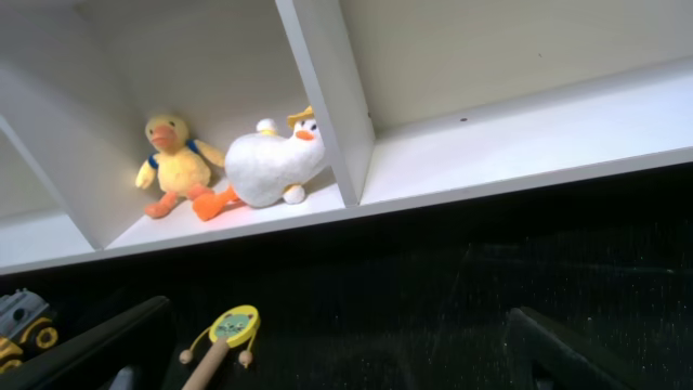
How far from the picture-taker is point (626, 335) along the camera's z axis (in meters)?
0.240

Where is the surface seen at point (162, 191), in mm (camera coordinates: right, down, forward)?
(-250, -10, 486)

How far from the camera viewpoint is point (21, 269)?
45.6 centimetres

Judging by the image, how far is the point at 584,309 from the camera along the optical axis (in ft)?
0.872

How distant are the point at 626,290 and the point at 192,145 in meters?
0.487

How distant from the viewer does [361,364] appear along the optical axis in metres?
0.283

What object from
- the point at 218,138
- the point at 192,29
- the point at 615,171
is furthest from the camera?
the point at 218,138

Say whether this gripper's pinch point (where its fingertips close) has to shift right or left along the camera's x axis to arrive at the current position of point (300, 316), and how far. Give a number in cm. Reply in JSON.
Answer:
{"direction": "left", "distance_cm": 4.4}

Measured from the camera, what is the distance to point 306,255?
0.443 metres

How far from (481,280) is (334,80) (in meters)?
0.224

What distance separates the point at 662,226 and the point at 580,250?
0.236 ft

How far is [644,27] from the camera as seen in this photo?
388 mm

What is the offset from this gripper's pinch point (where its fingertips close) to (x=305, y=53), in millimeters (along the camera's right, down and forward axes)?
(-29, -138, 162)

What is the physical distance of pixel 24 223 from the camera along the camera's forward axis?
62.5 centimetres

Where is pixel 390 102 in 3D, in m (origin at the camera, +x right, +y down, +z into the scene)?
(0.060, -0.127, 0.468)

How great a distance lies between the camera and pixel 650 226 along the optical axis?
314mm

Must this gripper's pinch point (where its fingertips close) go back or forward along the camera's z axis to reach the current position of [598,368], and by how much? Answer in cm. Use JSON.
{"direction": "back", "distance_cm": 3.2}

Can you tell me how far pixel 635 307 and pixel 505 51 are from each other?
0.303m

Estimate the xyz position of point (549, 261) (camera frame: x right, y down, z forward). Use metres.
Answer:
(0.184, 0.057, 0.316)

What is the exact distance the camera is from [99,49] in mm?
446

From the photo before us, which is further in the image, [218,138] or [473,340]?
[218,138]

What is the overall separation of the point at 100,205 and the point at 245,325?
0.775 feet

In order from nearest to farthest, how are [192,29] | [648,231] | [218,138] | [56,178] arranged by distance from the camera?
[648,231]
[56,178]
[192,29]
[218,138]

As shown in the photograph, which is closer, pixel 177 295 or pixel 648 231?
pixel 648 231

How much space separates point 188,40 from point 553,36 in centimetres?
43.3

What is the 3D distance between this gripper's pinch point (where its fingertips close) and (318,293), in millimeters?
285
